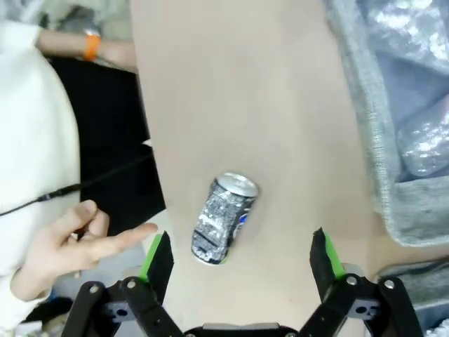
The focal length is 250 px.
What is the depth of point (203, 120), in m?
0.325
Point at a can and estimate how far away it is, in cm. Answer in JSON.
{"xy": [233, 193], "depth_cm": 27.0}
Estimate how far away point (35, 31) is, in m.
0.286
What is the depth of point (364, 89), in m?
0.170
